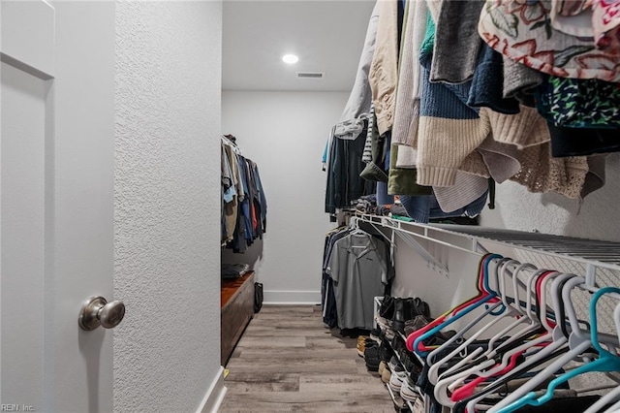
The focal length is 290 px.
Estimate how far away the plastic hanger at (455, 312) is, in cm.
78.9
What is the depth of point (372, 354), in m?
1.961
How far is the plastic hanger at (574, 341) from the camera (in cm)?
50.1
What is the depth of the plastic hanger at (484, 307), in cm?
69.5
